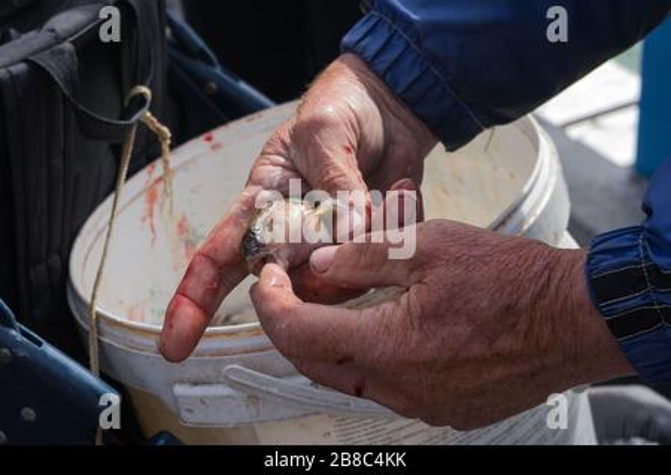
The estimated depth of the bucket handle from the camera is 80.4cm.
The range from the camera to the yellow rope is 87.5cm.
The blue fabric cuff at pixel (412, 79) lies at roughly 87.9cm from the camera.
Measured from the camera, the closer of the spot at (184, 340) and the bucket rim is the spot at (184, 340).
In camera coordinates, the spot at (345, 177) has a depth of 81.3cm.
